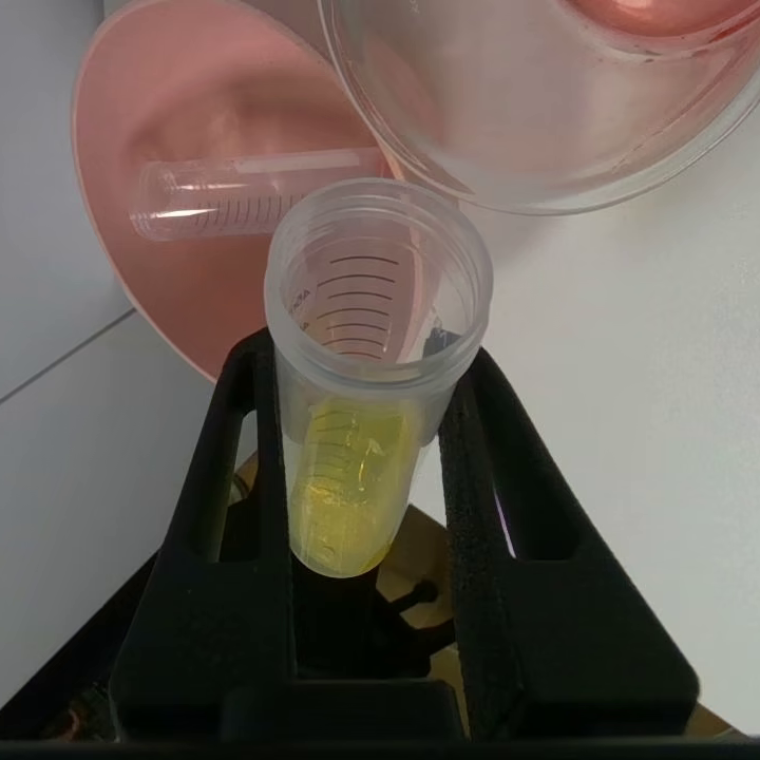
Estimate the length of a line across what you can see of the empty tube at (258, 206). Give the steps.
True size: about 3.1 cm
Edges: (255, 156), (260, 235)
Apparent size = sqrt((260 - 255)^2 + (235 - 156)^2) = 79 px
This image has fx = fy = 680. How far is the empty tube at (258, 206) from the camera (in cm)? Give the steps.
Depth = focal length * true size / apparent size = 680 * 3.1 / 79 = 26.7 cm
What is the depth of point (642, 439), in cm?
27.1
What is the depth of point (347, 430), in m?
0.11
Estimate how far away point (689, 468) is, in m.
0.27
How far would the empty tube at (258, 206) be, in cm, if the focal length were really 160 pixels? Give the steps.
Depth = focal length * true size / apparent size = 160 * 3.1 / 79 = 6.3 cm
